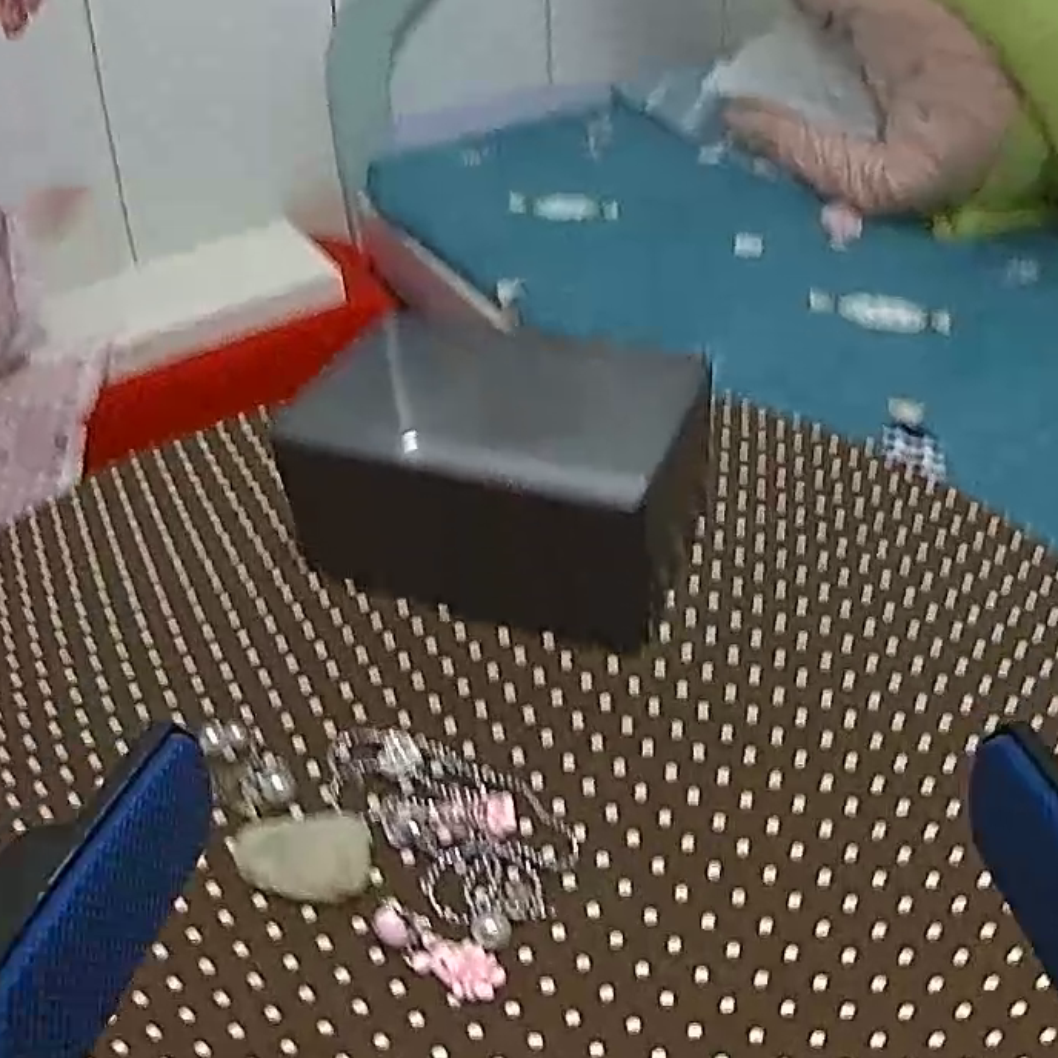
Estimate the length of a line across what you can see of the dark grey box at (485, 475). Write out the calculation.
Real size: about 11.0 cm
Endpoints: (465, 616), (507, 334)
Size in pixels = sqrt((507 - 465)^2 + (616 - 334)^2) = 285 px
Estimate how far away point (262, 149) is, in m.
1.45
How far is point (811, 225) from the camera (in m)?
1.30
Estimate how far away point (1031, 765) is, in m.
0.09
